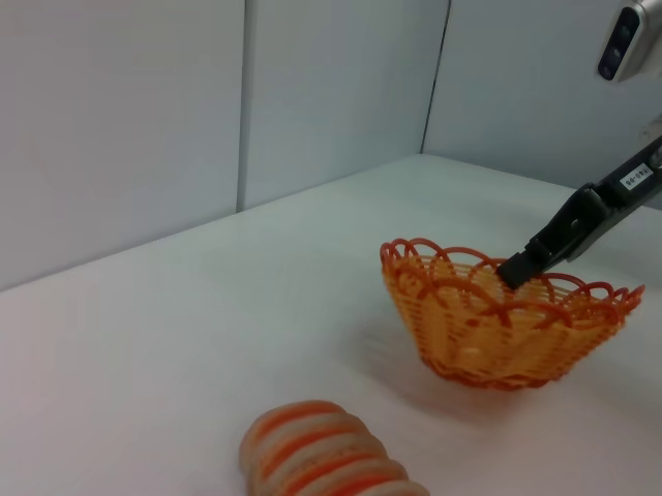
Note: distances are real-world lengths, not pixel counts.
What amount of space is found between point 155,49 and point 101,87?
0.054m

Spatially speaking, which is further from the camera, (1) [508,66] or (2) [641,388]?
(1) [508,66]

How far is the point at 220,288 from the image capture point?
454 mm

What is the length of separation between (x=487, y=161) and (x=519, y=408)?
579 millimetres

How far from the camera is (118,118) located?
454 mm

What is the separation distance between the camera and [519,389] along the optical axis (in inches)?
14.74

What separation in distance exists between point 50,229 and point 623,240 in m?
0.537

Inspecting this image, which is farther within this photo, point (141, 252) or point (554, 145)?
point (554, 145)

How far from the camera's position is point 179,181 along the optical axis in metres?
0.526

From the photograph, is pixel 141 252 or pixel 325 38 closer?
pixel 141 252

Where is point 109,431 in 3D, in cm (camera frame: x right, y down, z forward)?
(-10.3, 8.7, 30.6)

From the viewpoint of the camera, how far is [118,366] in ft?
1.165

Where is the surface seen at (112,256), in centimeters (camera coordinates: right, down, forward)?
(-16.2, 0.4, 48.4)

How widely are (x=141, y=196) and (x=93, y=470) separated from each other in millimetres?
259

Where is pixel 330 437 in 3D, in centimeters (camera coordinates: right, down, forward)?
(0.3, 7.7, 26.1)

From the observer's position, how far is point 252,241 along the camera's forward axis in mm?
542

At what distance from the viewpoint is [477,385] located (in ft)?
1.216

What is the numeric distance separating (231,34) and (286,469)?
1.257ft

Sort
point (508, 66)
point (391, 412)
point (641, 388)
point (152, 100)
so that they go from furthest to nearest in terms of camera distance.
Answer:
point (508, 66) → point (152, 100) → point (641, 388) → point (391, 412)

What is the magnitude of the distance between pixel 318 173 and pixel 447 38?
1.030 feet

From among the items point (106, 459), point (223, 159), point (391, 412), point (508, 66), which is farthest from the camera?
point (508, 66)

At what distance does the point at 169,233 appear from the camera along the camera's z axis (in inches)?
21.08

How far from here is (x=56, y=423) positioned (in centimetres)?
30.8
